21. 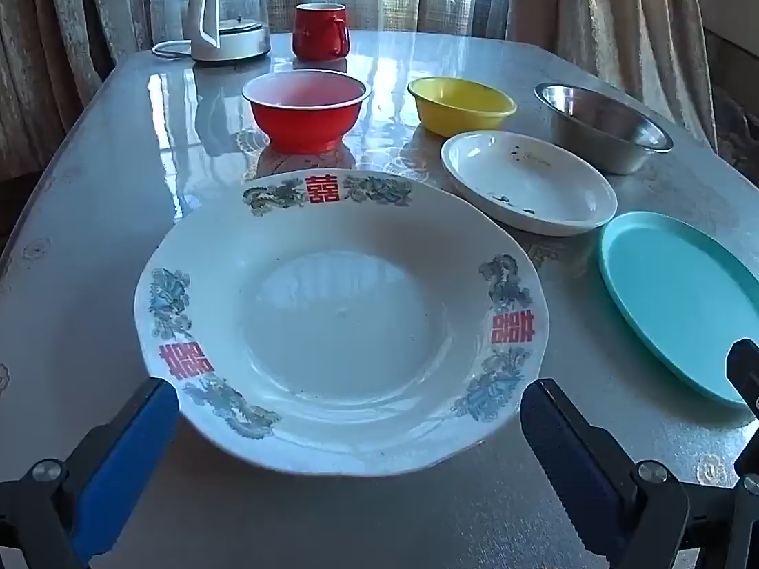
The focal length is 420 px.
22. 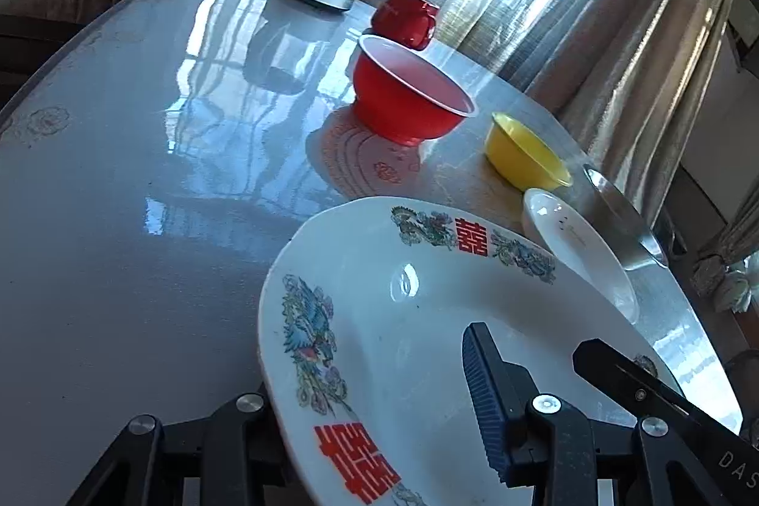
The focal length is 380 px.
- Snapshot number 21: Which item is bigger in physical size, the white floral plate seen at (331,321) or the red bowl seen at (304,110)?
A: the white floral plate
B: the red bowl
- A
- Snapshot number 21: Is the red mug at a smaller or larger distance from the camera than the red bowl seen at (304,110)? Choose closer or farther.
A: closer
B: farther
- B
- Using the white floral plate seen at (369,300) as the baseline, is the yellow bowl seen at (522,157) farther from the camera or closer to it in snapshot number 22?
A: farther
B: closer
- A
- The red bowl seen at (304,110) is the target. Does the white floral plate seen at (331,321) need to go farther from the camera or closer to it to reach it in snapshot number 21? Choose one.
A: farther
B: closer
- A
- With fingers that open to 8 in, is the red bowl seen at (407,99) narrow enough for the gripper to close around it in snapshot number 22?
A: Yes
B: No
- A
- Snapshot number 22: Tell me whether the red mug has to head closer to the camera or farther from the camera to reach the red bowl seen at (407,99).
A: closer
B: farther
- A
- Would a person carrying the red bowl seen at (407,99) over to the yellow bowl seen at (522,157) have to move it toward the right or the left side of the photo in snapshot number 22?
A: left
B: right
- B
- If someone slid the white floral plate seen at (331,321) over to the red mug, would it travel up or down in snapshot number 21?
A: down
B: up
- B
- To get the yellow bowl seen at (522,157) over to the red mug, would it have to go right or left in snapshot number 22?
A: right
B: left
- B
